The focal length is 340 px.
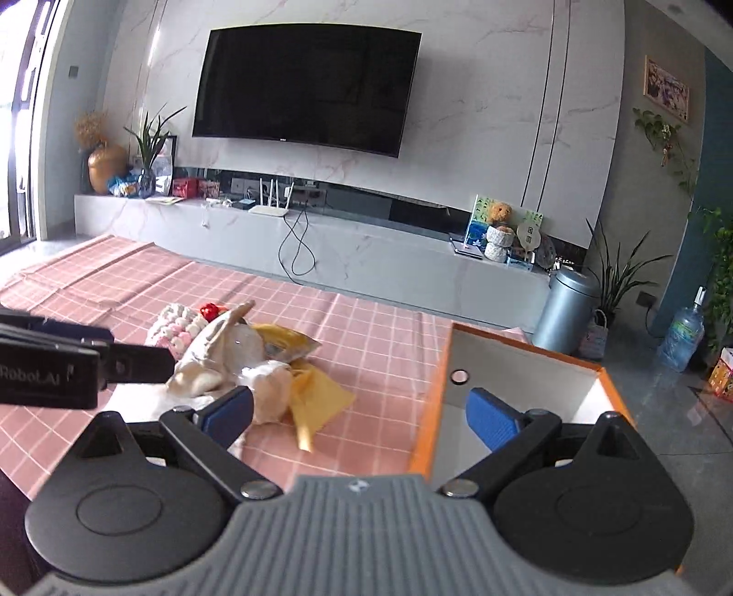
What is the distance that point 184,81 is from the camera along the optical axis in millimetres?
1574

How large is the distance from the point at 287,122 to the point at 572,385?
1704mm

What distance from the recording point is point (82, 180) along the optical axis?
172.4 centimetres

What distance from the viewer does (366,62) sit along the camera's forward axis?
1.359 meters

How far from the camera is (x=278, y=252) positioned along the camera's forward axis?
1.674 m

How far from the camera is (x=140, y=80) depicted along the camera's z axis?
5.175 ft

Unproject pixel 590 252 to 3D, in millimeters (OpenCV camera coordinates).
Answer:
(1311, -326, 1635)

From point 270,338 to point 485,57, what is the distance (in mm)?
1775

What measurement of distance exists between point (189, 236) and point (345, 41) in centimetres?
132.7

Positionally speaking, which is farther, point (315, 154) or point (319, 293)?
point (315, 154)

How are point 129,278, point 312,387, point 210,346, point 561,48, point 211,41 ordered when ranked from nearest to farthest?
point 210,346 < point 312,387 < point 129,278 < point 561,48 < point 211,41

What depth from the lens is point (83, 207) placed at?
1.748 meters

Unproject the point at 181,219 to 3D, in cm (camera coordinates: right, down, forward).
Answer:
(-100.0, -49.9, 167.8)

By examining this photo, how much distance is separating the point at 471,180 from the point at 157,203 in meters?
1.738

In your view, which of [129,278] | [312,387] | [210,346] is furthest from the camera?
[129,278]

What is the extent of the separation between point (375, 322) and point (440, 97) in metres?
1.444

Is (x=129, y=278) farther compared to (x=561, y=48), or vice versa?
(x=561, y=48)

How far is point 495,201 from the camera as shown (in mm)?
1623

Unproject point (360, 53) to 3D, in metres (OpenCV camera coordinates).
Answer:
(-0.003, -1.248, 1.343)

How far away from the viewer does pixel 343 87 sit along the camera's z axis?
1.432 meters

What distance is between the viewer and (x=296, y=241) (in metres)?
1.637

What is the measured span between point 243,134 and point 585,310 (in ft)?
6.273
